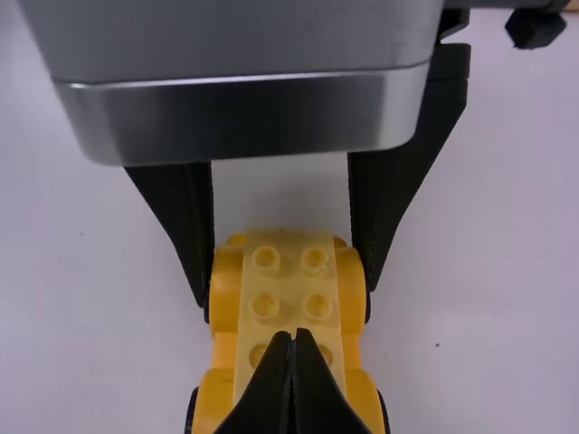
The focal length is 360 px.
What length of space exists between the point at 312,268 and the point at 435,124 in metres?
0.055

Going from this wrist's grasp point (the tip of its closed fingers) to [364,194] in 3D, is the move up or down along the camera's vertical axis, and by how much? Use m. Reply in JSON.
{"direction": "up", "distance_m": 0.043}

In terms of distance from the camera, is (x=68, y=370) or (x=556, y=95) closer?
(x=68, y=370)

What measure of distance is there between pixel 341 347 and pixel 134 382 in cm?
8.1

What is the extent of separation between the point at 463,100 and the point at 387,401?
105 mm

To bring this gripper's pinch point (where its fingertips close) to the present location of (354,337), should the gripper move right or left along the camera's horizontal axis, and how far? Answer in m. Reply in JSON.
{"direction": "right", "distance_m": 0.021}

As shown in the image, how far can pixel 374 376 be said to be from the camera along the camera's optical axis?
5.27 inches

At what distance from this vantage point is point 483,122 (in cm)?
21.5

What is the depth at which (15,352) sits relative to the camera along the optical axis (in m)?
0.134

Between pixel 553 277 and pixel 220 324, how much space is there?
149 mm

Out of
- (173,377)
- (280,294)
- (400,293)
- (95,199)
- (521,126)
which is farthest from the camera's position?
(521,126)

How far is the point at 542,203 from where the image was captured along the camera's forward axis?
7.18 inches

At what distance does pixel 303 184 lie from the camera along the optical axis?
18.3 cm

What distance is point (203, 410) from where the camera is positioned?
98 millimetres

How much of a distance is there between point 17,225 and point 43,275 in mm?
33

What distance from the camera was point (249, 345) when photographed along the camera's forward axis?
0.329 feet

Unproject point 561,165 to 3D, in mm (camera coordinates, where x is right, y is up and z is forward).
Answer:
(153, 32, 198)

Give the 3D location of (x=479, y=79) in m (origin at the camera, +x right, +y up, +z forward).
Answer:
(0.128, 0.097, 0.239)

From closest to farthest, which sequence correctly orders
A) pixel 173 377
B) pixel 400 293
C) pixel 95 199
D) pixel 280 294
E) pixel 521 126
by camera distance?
1. pixel 280 294
2. pixel 173 377
3. pixel 400 293
4. pixel 95 199
5. pixel 521 126

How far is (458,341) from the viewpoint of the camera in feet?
0.467

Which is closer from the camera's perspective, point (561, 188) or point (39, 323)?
point (39, 323)

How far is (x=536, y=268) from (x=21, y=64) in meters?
0.322

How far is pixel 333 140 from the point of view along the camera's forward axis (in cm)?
5.8

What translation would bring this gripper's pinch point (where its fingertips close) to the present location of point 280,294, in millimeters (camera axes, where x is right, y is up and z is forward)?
(-4, 12, 15)

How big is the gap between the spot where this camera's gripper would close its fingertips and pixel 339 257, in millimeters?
39

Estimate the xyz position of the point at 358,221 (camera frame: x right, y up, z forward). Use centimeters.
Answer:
(2.3, 0.0, 12.0)

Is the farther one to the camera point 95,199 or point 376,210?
point 95,199
